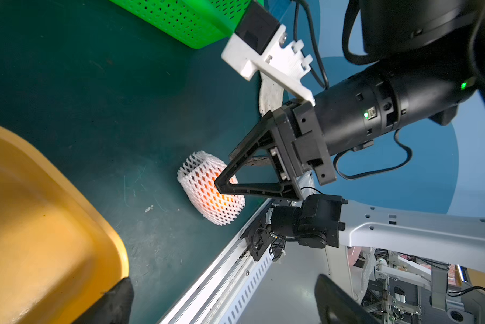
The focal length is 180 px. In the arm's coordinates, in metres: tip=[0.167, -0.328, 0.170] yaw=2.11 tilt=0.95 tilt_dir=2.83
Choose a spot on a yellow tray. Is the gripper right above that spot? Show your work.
Yellow tray: pixel (48, 254)
Where the gripper would land: (122, 230)
Offset right in the picture ≈ -0.060 m
Offset up in the picture ≈ -0.009 m
Picture right, in the arm's axes = (cos(yaw), sin(yaw)) = (cos(2.11), sin(2.11)) = (-0.513, 0.858)
Picture up, in the arm's axes = (-sin(yaw), cos(yaw)) = (-0.858, -0.513)
Move = offset right * picture right + offset up * picture up = -0.060 * (-0.513, 0.858) + (-0.009) * (-0.858, -0.513) = (0.039, -0.047) m
New position = tip + move = (0.167, -0.328) + (0.039, -0.047) = (0.206, -0.375) m
Distance to move = sqrt(0.039^2 + (-0.047)^2) = 0.061 m
Lined up (within 0.02 m)? 0.061 >= 0.02, so no
